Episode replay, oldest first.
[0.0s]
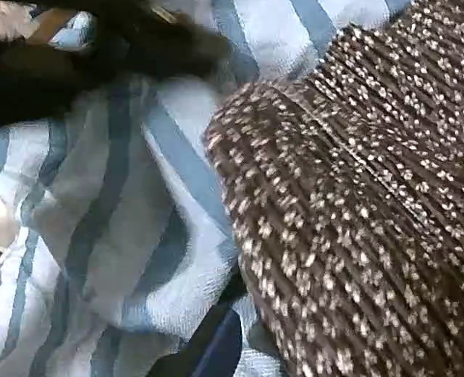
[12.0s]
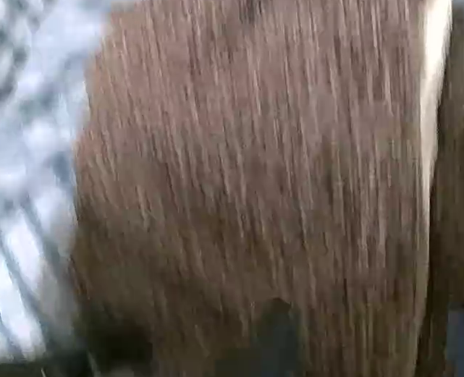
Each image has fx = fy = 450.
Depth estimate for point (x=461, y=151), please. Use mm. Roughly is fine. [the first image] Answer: 140 mm
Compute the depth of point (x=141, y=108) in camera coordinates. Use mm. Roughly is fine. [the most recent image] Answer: 253 mm
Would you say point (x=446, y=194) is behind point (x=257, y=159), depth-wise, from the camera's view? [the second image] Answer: no
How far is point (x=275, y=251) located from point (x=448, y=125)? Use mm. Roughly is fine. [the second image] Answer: 96 mm
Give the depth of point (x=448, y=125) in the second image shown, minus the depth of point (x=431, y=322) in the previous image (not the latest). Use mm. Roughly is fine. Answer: 73 mm
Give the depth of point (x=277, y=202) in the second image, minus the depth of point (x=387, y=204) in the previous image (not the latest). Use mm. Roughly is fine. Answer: 65 mm
